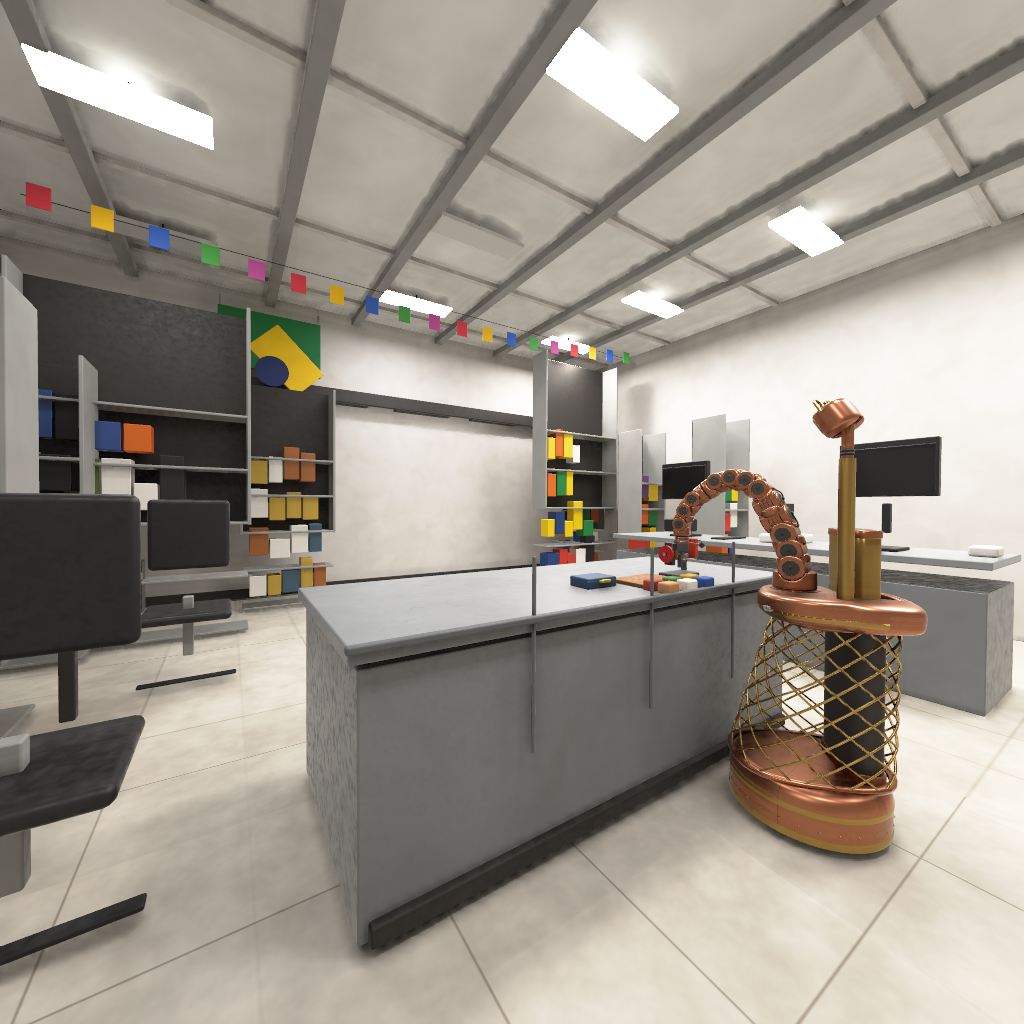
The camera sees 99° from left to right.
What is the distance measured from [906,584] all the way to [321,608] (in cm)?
356.8

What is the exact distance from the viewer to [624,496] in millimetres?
6706

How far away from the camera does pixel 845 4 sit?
2.328m

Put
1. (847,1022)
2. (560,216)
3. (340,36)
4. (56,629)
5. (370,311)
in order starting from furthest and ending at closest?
(370,311)
(560,216)
(340,36)
(56,629)
(847,1022)

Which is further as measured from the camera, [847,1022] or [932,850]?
[932,850]

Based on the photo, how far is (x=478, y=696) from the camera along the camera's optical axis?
4.536 ft

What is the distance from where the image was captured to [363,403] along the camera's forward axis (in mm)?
6269

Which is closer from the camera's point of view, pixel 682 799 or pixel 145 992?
pixel 145 992

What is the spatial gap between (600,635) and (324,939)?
1234 millimetres

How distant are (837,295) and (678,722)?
5.852m

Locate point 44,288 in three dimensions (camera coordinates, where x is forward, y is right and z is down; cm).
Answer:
(364.6, -393.4, -188.1)

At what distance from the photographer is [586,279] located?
17.258ft

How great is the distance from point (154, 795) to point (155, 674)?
5.589 ft

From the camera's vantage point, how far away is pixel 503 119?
2952mm

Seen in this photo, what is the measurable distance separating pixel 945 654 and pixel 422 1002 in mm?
3391

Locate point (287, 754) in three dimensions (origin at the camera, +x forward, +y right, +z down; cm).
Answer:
(216.5, -112.2, 121.2)

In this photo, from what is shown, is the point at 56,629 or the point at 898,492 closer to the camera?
the point at 56,629

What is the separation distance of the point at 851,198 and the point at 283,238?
17.392 ft

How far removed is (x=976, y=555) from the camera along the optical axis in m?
2.820

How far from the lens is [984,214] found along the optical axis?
3.987 metres

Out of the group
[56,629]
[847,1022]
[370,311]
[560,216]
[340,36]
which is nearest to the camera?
[847,1022]

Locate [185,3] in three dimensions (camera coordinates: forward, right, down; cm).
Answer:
(233.8, -176.2, -274.4)

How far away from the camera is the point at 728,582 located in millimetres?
2167
